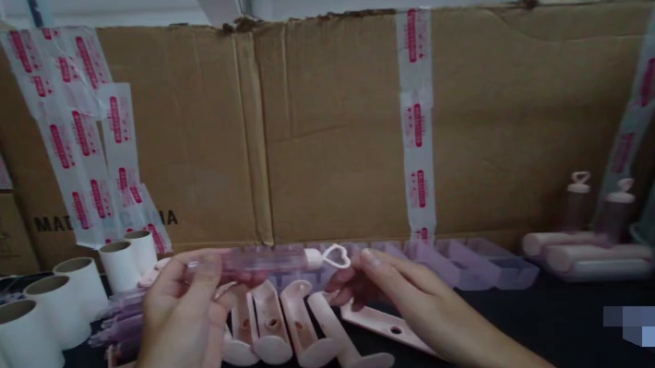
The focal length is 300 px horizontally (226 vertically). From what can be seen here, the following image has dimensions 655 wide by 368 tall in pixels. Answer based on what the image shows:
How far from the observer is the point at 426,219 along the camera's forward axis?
0.55 meters

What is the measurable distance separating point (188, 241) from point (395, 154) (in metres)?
0.39

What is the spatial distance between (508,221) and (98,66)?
71.4 cm

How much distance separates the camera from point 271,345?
0.29m

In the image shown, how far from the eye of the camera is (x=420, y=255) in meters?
0.56

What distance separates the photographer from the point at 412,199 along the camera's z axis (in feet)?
1.75

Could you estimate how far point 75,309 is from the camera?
0.979ft

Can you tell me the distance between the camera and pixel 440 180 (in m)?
0.53

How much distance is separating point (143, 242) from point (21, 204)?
21.9cm

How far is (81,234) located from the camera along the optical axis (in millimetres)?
428

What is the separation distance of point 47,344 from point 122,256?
0.509 feet

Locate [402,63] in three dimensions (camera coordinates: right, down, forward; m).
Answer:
(0.099, -0.222, 0.451)

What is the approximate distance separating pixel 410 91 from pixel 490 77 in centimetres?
11.9

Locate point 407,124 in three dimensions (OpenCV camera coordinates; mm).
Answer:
(114, -118, 488)

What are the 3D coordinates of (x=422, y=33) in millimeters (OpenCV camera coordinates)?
(121, -267, 440)

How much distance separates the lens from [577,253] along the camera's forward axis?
50.6 centimetres

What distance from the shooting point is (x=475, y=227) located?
1.890 feet

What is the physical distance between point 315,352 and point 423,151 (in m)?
0.39
